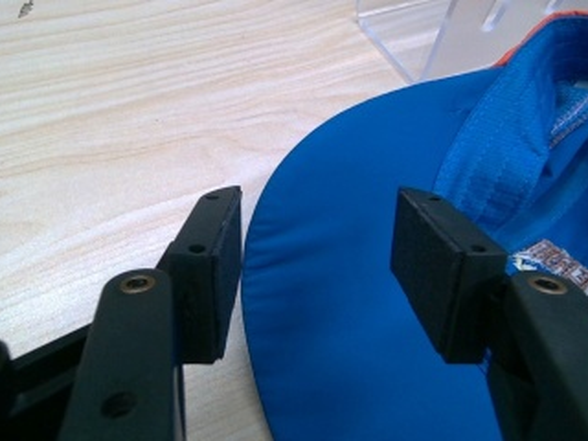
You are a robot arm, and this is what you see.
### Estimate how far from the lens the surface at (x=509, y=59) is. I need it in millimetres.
I'd say 154 mm.

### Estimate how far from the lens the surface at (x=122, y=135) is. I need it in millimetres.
I'd say 177 mm.

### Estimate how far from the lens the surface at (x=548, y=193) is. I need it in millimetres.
I'd say 159 mm.

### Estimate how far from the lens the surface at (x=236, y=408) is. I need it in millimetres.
I'd say 124 mm.

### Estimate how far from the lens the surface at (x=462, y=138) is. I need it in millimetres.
I'd say 148 mm.

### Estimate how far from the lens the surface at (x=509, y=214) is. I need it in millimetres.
I'd say 146 mm.

